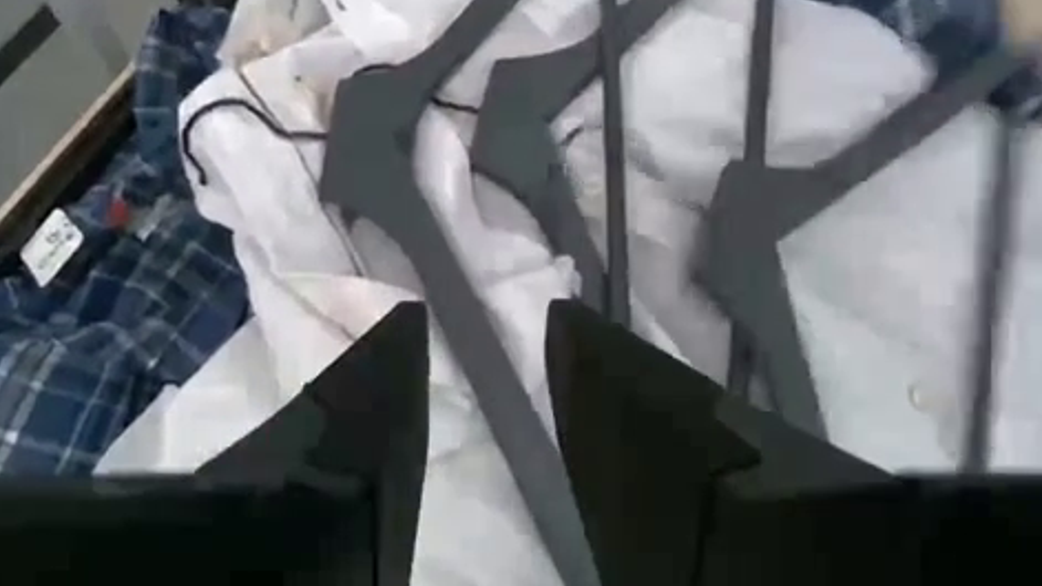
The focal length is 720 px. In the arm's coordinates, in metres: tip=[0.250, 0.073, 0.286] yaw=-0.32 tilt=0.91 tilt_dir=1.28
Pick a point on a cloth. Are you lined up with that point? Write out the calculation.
Cloth: pixel (38, 363)
Where the gripper would land, going straight down: (477, 548)
Gap right in the image ≈ -0.225 m
Gap up in the image ≈ 0.093 m
Image right, in the arm's axes = (cos(yaw), sin(yaw)) = (cos(-0.32), sin(-0.32)) = (0.949, -0.315)
Image up, in the arm's axes = (-sin(yaw), cos(yaw)) = (0.315, 0.949)
Move = gap right * image right + gap up * image up = -0.225 * (0.949, -0.315) + 0.093 * (0.315, 0.949) = (-0.184, 0.159) m
New position = tip + move = (0.250, 0.073) + (-0.184, 0.159) = (0.066, 0.232) m
Length of the move = sqrt((-0.184)^2 + 0.159^2) = 0.243 m
Lined up (within 0.02 m)? 0.243 >= 0.02, so no
